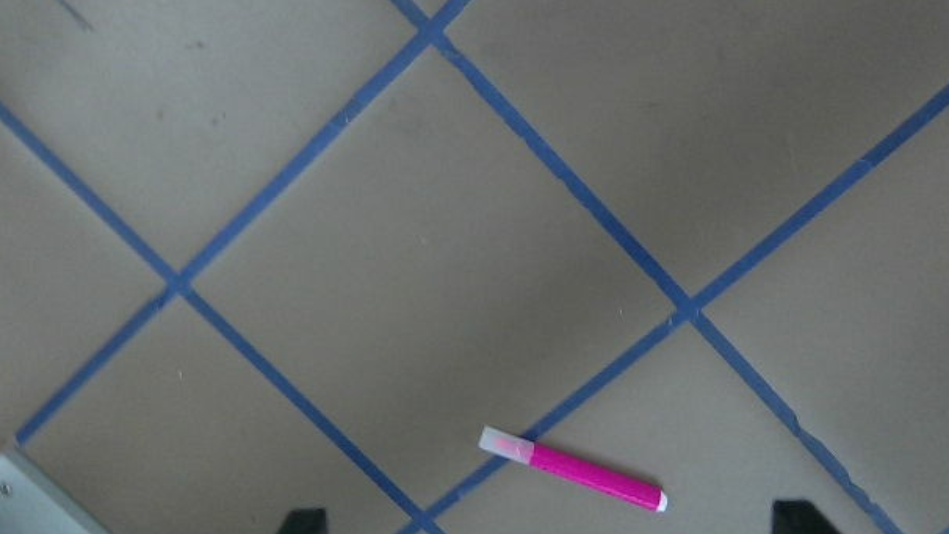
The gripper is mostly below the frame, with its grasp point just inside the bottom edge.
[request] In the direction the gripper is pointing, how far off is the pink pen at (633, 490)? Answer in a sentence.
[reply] The approach depth from the fingertips to the pink pen at (633, 490) is about 31.8 centimeters.
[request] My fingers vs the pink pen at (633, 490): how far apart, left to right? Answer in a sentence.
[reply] To line the gripper up with the pink pen at (633, 490), it needs to move 8.2 centimeters to the right.
